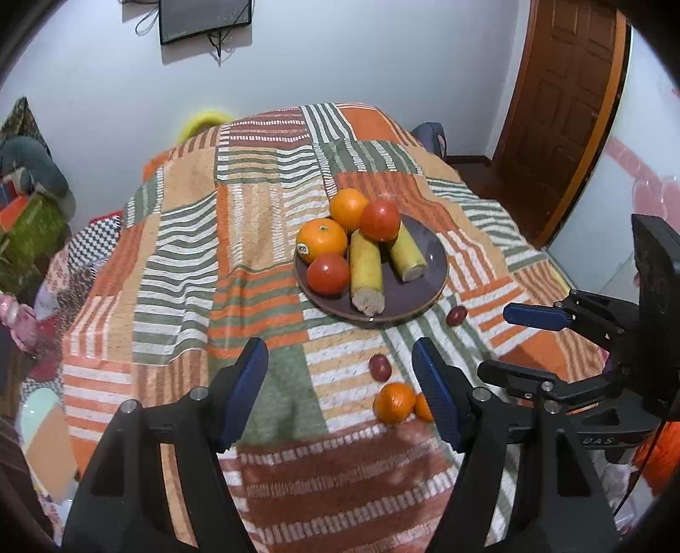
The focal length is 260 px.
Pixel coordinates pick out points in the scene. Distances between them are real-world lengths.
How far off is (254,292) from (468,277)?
0.28 meters

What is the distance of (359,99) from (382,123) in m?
0.83

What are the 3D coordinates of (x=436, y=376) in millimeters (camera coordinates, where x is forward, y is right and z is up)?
(88, 36, -38)

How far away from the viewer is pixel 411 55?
1056mm

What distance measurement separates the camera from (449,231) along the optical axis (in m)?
0.38

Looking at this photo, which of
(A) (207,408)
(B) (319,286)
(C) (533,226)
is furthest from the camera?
(C) (533,226)

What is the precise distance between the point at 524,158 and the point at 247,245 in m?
2.18

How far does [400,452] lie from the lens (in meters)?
0.18

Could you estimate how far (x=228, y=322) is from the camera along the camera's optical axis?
274mm

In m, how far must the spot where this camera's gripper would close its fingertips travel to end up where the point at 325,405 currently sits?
0.13

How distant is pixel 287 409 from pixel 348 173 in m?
0.39

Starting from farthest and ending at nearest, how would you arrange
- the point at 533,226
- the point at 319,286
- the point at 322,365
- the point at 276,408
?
the point at 533,226, the point at 319,286, the point at 322,365, the point at 276,408

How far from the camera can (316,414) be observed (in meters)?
0.22

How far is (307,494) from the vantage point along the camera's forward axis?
15.9 cm

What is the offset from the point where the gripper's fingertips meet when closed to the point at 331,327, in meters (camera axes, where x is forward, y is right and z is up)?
(0.146, -0.010, -0.022)

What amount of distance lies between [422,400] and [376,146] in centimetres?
50.0

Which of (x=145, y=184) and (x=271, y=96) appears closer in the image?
(x=145, y=184)

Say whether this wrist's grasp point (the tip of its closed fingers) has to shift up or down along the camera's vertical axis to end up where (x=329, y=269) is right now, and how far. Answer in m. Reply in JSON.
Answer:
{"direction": "up", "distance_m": 0.040}

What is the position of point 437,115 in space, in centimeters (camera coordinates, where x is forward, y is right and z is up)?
(145.0, 66.0, 108.1)

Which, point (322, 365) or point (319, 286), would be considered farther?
point (319, 286)

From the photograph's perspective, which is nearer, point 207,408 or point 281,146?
point 207,408

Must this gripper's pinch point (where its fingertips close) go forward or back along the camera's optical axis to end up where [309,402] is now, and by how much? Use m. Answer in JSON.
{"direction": "forward", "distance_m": 0.093}

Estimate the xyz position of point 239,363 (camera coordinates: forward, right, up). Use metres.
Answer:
(0.093, -0.040, -0.035)

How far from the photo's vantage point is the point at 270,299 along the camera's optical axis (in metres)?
0.29

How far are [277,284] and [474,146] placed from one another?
220.2 centimetres

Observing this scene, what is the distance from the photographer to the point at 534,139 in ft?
4.53

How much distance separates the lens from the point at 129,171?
0.93 m
